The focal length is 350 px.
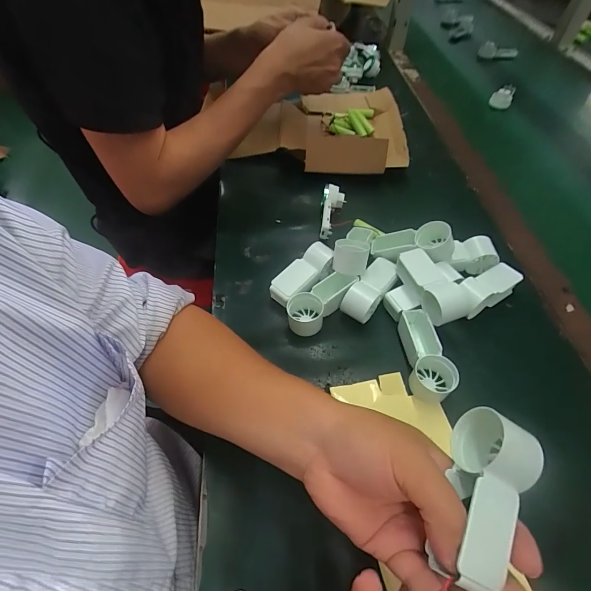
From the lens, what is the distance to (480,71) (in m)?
1.011

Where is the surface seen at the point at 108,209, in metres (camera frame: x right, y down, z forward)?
(-0.278, -0.127, 0.521)

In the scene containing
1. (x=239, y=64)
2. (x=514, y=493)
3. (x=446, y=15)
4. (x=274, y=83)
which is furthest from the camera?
(x=446, y=15)

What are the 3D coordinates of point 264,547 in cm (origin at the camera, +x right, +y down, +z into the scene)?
(-2.5, 20.3, 28.2)

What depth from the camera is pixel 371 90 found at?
0.724 meters

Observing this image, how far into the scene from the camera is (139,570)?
0.736ft

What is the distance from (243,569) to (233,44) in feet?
2.474

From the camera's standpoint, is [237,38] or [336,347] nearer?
[336,347]

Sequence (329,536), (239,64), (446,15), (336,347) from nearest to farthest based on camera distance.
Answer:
1. (329,536)
2. (336,347)
3. (239,64)
4. (446,15)

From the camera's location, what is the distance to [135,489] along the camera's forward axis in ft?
0.817

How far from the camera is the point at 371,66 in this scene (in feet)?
2.610

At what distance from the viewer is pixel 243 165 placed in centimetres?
59.0

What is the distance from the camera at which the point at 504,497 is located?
7.62 inches

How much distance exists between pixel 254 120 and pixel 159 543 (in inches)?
19.63

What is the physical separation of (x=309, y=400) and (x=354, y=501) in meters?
0.068

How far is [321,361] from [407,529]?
0.190m

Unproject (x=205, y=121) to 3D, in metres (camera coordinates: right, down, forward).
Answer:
(-0.122, -0.236, 0.475)

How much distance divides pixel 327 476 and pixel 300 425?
36mm

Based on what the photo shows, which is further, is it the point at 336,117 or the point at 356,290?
the point at 336,117

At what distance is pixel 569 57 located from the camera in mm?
912

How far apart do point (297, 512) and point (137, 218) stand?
1.459 feet

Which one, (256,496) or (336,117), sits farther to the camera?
(336,117)

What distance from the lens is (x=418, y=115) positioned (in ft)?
2.348
